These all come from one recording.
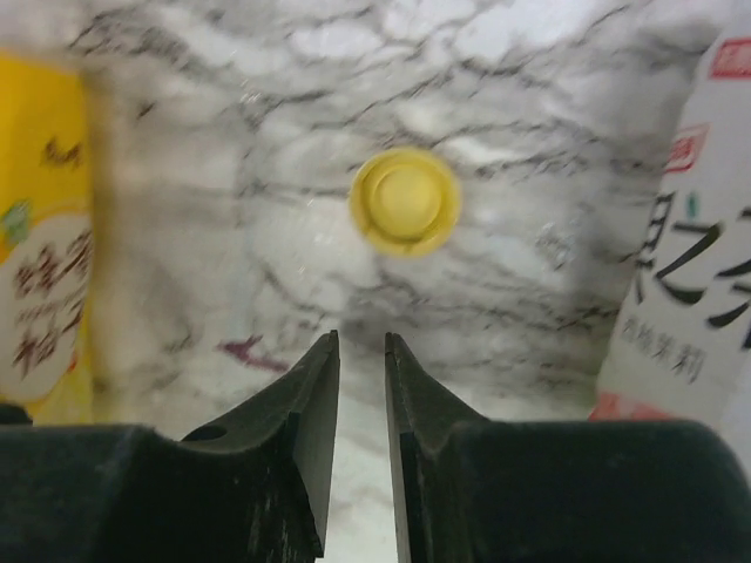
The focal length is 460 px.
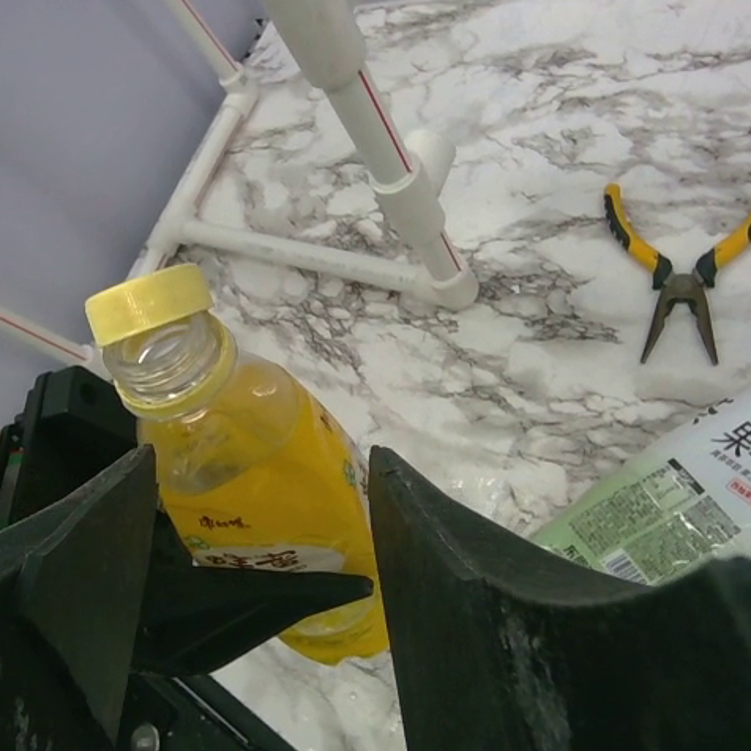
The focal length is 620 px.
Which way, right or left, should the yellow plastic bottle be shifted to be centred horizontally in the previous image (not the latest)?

right

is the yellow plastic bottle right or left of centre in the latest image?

left

